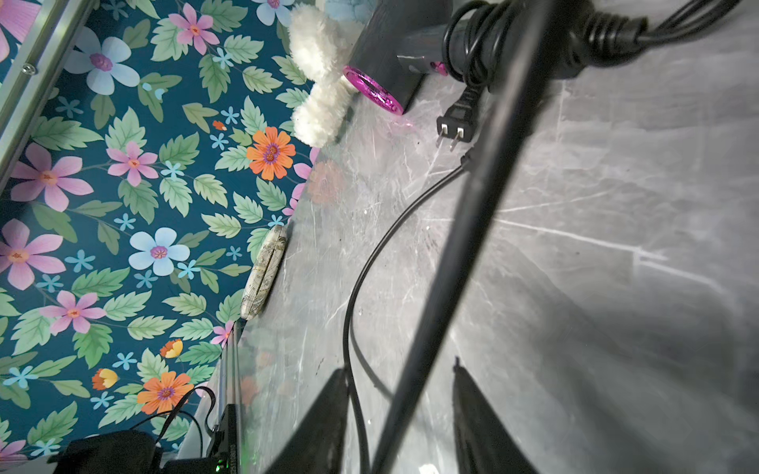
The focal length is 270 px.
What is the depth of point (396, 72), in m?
0.257
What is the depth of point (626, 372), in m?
0.097
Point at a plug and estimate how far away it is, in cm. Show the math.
Pixel: (457, 124)
Endpoints: (443, 115), (476, 120)
Size in the image = sqrt((476 - 443)**2 + (120 - 115)**2) = 33 px
True size ~ 2.5 cm
Depth = focal length * true size / size in the image = 270 * 2.5 / 33 = 20.5 cm
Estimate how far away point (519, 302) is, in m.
0.134
